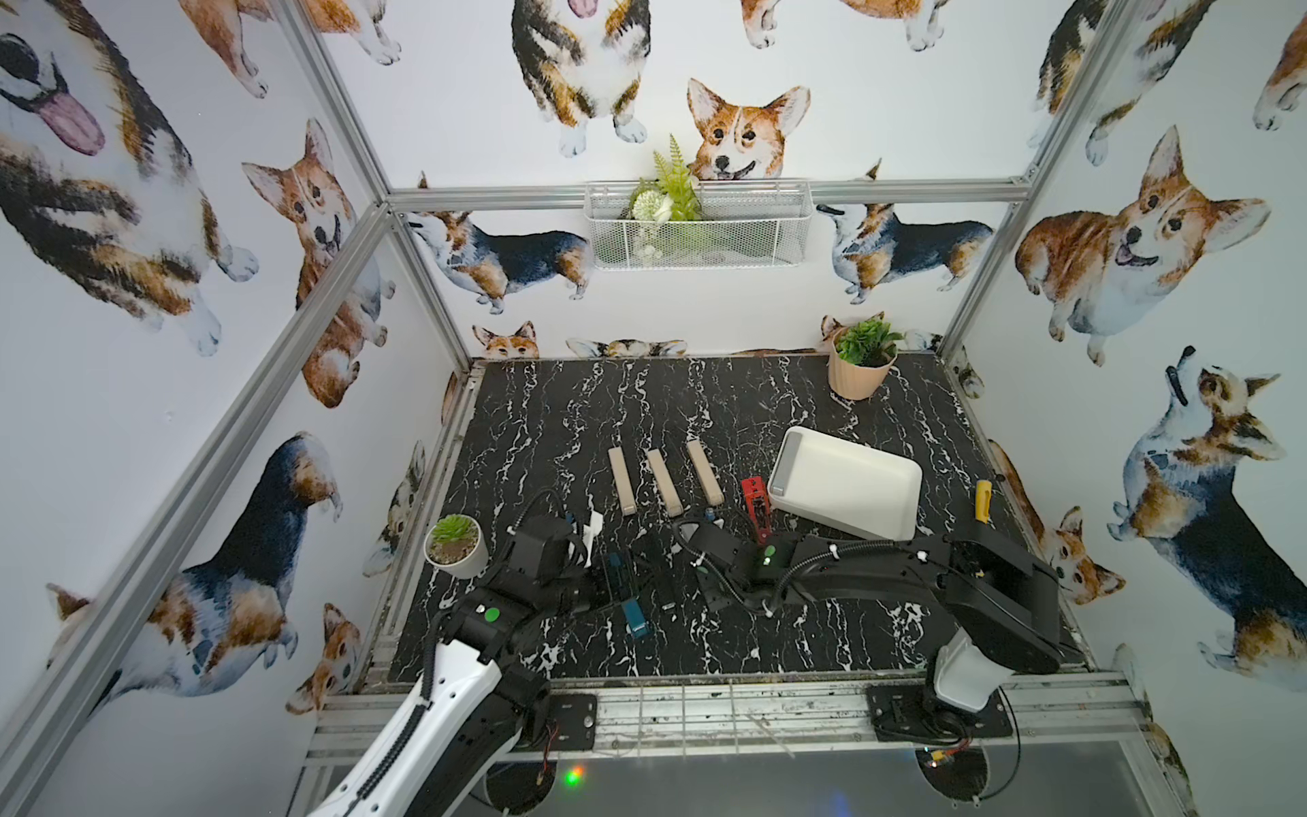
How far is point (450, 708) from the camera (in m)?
0.48
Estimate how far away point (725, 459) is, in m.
1.05
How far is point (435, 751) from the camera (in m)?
0.47
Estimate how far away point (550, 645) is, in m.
0.82
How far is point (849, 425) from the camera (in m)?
1.11
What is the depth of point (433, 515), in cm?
100.3
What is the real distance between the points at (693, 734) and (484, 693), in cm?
36.2
